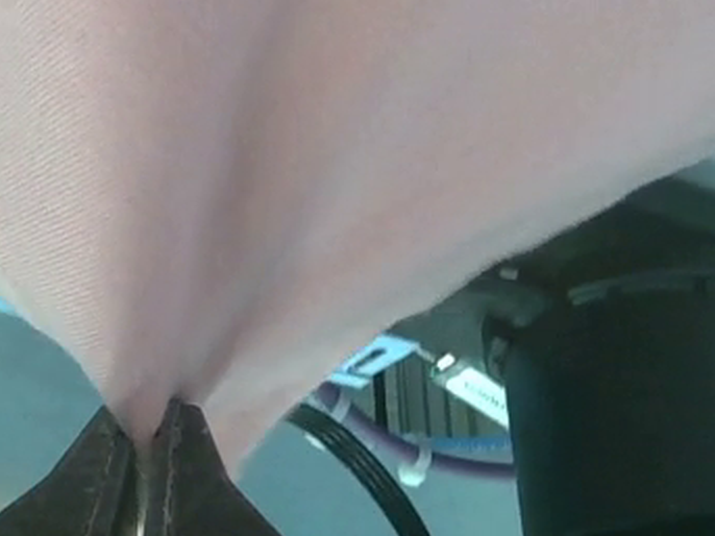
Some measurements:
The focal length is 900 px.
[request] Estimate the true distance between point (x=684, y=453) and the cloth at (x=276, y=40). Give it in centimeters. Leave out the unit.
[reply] 10.8
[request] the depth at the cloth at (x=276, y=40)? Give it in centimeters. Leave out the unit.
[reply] 14.0
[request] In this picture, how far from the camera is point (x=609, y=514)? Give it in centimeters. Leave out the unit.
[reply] 18.5
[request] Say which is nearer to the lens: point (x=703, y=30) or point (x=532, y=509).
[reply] point (x=703, y=30)
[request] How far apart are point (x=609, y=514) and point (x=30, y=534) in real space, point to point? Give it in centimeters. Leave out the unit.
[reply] 13.2
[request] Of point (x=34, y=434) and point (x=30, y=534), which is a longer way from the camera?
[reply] point (x=34, y=434)
